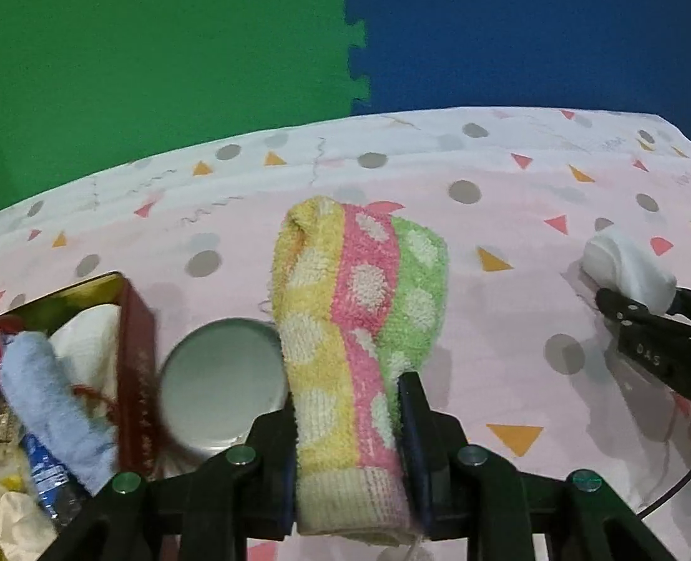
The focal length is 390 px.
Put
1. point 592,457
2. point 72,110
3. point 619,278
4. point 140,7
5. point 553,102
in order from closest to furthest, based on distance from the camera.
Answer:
point 592,457, point 619,278, point 140,7, point 72,110, point 553,102

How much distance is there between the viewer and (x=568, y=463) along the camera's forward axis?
0.186 metres

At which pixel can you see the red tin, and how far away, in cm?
[136, 366], 21.7 cm

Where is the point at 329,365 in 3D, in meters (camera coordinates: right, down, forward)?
(-0.004, 0.023, 0.103)

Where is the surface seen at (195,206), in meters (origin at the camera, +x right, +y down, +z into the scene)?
(-0.152, -0.074, 0.363)

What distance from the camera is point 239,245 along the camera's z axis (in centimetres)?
32.2

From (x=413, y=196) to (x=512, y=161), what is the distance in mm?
133

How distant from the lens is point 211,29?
353mm

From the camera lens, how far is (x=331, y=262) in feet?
0.405

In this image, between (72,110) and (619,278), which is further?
(72,110)

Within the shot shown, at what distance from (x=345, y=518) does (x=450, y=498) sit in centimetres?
2.5

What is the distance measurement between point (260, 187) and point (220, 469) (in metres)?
0.334

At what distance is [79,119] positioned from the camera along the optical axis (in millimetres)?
391

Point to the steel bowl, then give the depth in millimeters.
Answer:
[221,379], 199 millimeters

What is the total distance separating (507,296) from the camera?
0.268 meters

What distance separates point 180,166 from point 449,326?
35.6cm

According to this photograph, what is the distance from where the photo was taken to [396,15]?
368 mm

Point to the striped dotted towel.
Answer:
(354, 321)

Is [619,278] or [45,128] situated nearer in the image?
[619,278]

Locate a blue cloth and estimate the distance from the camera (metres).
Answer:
(49, 397), 0.158 metres

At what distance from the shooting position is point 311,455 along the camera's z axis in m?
0.086
